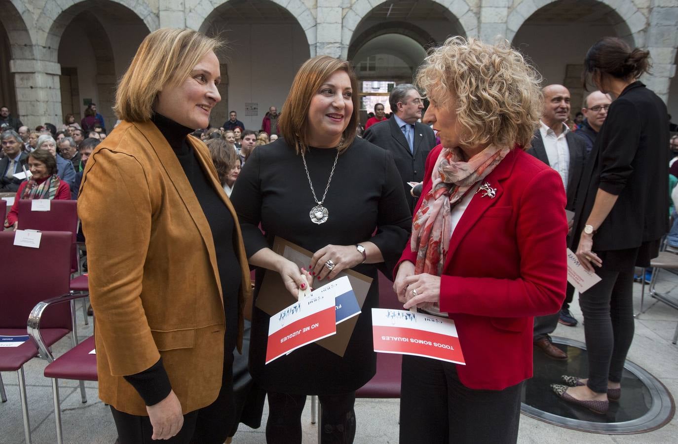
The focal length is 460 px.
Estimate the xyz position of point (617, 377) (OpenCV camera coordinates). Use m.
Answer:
(1.58, 0.89, 2.62)

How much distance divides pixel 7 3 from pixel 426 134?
1051cm

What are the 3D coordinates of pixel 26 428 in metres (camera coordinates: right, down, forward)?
(-1.48, 0.98, 2.18)

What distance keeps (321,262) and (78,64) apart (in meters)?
17.1

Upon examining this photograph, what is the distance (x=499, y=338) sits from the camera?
122 centimetres

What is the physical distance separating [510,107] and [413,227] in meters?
0.43

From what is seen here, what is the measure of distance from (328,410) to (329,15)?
34.3ft

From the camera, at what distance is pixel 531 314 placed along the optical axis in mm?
1166

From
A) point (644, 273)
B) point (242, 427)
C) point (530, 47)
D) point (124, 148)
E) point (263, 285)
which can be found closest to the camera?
point (124, 148)

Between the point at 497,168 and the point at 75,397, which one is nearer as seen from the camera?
the point at 497,168

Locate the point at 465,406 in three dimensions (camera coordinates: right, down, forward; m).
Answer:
(0.35, 0.51, 1.27)

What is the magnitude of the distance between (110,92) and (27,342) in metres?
14.8

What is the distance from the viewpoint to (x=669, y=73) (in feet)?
33.1

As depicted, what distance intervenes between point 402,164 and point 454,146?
321 cm

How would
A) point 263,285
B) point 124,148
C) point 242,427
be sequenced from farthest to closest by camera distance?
point 242,427 → point 263,285 → point 124,148

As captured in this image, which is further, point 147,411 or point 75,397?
point 75,397

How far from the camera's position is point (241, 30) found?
15.1 m

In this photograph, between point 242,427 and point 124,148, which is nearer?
point 124,148

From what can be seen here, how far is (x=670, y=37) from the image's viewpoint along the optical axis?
400 inches

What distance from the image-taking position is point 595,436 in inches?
92.2

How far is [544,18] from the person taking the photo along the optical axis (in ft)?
48.1

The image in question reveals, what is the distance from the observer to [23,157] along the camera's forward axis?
19.3 feet

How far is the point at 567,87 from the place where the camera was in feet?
48.7
